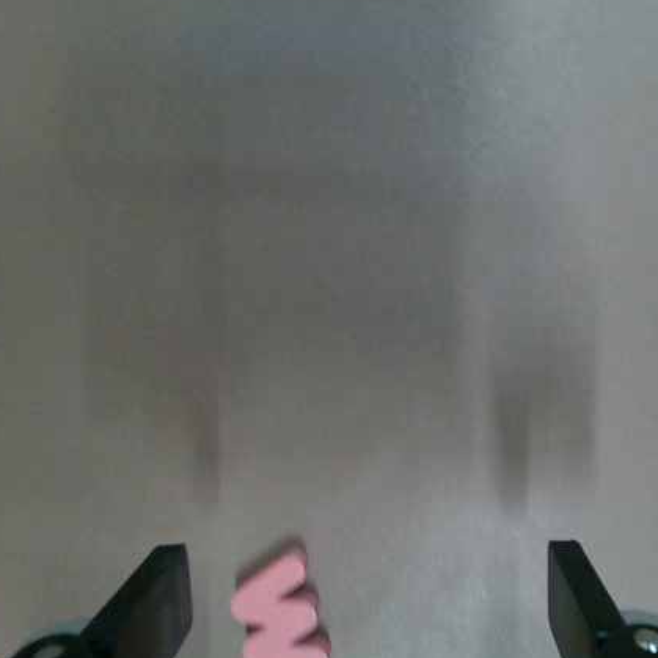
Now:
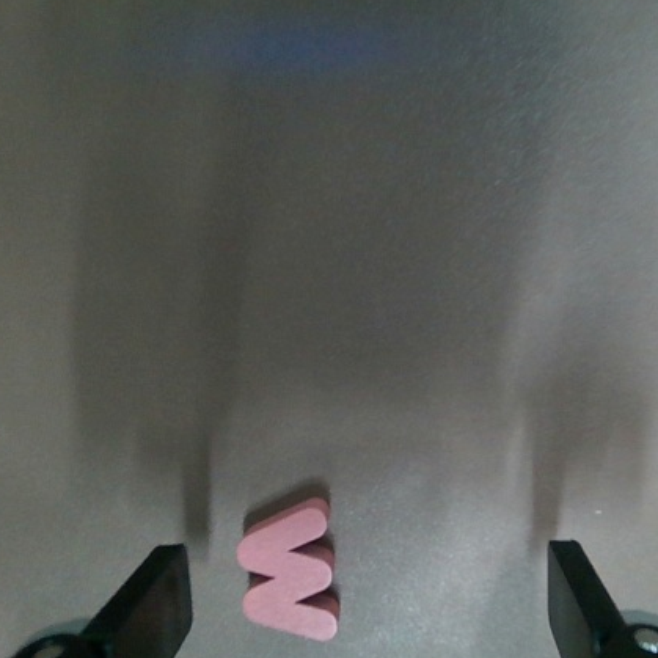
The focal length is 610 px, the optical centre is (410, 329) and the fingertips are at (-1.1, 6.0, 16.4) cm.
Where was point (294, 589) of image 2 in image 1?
[286, 635]
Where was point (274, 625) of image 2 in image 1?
out of view
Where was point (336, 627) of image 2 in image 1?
out of view
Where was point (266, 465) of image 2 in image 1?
[249, 525]
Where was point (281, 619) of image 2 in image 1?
out of view
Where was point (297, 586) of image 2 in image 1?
[288, 632]
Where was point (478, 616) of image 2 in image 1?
[459, 629]
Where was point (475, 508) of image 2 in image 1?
[449, 514]
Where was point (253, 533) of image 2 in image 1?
[244, 588]
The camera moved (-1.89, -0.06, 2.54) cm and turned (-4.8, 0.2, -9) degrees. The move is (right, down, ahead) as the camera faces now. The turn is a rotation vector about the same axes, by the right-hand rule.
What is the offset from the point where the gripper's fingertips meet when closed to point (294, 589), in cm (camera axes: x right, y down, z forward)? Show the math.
Match in image 1: (286, 635)
Lens distortion: small
Corrected for the turn = (286, 635) rotated by (4.8, -0.2, 9) degrees = (247, 552)
Parallax in x = 247 - 294 = -47 px
Pixels from centre = 247 - 410 = -163 px
Depth = (focal length · move right - pixels from centre · move ahead) / parallax = (610 · (-1.89) - (-163) · 2.54) / (-47) = (-1152.9 - (-414.02)) / (-47) = -738.88 / (-47) = 15.7 cm
Right of the camera = (x - centre x) · depth / focal length = (294 - 410) · 15.7 / 610 = -3.0 cm
Down from the camera = (y - centre y) · depth / focal length = (589 - 329) · 15.7 / 610 = 6.7 cm
From the fingertips = (right, down, depth) - fingertips = (-3.0, 6.7, 15.7) - (-1.1, 6.0, 16.4) = (-1.9, 0.7, -0.7) cm
If I closed now, would that point be between the fingertips? yes
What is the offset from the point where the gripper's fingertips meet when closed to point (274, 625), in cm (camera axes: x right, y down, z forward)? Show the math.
Match in image 1: out of view, so can't triangulate
Estimated depth ≈ 15.8 cm
Right of the camera ≈ -3.6 cm
Down from the camera ≈ 7.8 cm
From the fingertips = (right, down, depth) - fingertips = (-3.6, 7.8, 15.8) - (-1.1, 6.0, 16.4) = (-2.5, 1.8, -0.6) cm
If I closed now, would that point be between the fingertips? maybe
